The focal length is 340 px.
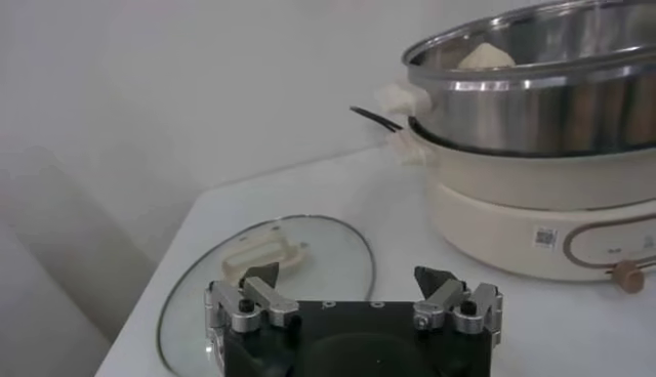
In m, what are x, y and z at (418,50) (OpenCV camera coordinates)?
(0.109, -0.171, 0.412)

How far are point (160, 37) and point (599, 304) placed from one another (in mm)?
713

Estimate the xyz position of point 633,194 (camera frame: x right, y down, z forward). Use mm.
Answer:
(243, 3, 267)

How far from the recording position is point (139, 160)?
68.7 centimetres

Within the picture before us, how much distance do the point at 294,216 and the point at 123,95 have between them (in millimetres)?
404

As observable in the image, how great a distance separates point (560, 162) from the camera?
0.853ft

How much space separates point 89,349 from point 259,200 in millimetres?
480

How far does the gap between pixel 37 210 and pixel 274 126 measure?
55.2 cm

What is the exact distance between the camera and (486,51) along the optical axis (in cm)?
41.5

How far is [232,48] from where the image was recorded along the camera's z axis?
601 mm

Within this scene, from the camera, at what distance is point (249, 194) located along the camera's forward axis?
2.166 feet

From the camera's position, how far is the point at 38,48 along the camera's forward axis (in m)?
0.577

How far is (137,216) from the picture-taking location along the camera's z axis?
75.0 cm

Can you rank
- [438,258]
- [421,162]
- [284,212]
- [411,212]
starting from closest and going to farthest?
[421,162] → [438,258] → [411,212] → [284,212]

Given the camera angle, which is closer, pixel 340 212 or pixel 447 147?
pixel 447 147

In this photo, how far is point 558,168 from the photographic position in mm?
267

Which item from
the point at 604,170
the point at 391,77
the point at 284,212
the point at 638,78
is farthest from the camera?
the point at 391,77

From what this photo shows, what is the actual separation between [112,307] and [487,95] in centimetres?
100.5

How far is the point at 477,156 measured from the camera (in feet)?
0.971

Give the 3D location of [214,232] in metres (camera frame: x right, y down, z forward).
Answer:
(-0.195, 0.070, 0.568)

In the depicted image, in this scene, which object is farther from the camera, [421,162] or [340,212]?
[340,212]

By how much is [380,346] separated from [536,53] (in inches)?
18.64

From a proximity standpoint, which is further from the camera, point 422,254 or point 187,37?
point 187,37
